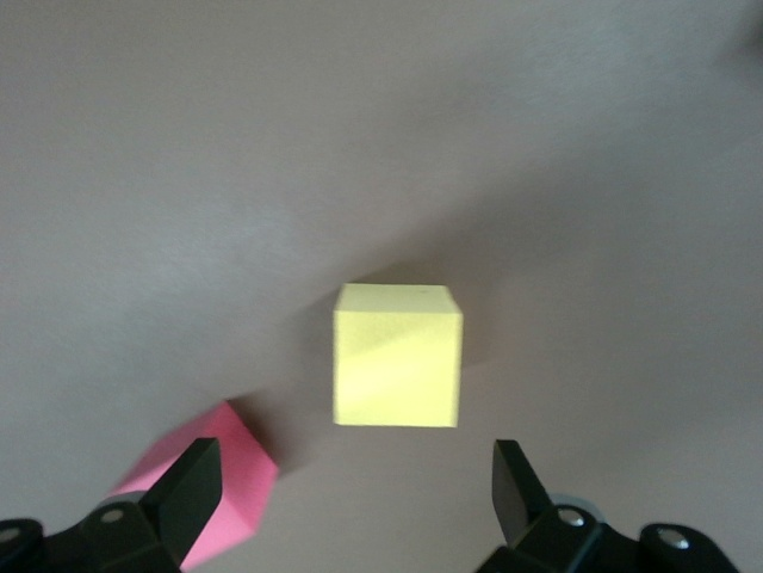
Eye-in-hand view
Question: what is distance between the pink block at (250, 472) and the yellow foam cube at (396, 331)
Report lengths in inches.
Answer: ~5.5 inches.

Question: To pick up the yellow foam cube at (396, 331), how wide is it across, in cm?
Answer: ~6.2 centimetres.

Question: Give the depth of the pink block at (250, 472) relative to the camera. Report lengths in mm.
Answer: ~282 millimetres.

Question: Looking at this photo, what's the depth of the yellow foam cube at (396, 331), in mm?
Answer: ~224 millimetres.

